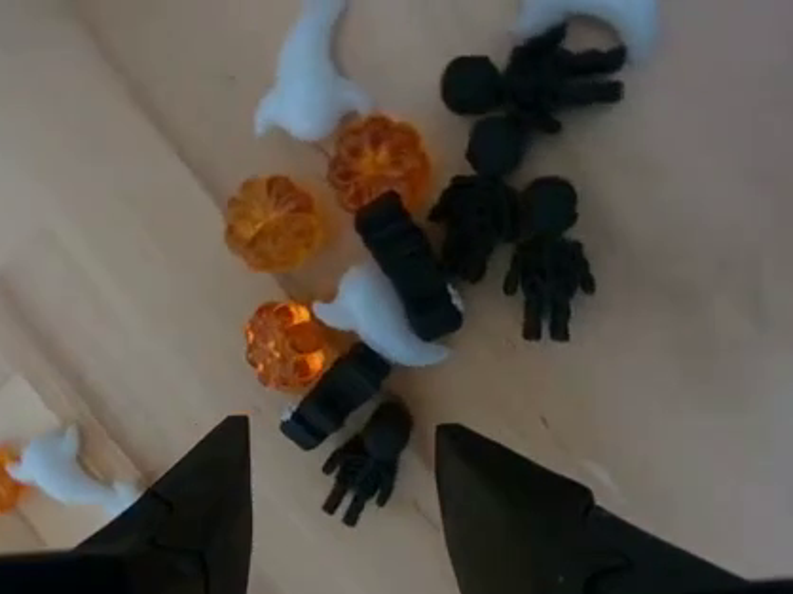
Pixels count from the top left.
Tell me if the fingertips are on the left or right side of the small white ghost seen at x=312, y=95 as seen in the image. right
In the displayed image, does the Halloween decoration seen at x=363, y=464 lie down or up relative to the small white ghost? down
Hey, is the orange bead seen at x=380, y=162 at most 4 in away from the gripper's fingertips if you measure in a straight line? (yes/no) yes
